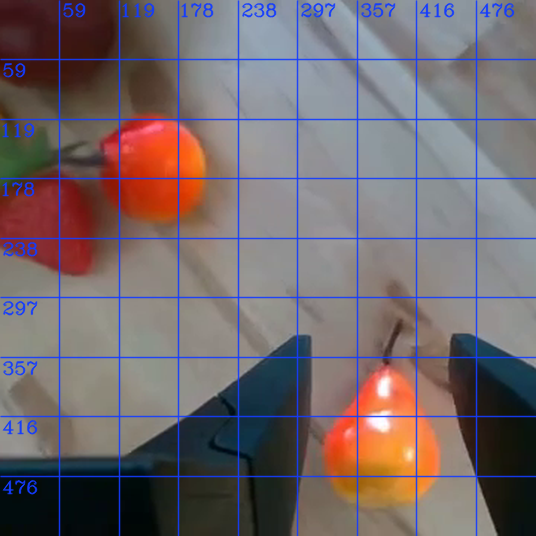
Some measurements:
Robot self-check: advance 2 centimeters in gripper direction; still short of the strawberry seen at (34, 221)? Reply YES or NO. YES
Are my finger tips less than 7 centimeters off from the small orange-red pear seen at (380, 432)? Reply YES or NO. YES
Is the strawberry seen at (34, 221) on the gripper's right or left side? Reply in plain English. Left, as far as I can tell.
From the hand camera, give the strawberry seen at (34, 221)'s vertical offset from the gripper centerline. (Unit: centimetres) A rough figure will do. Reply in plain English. 2 centimeters up in the tool frame.
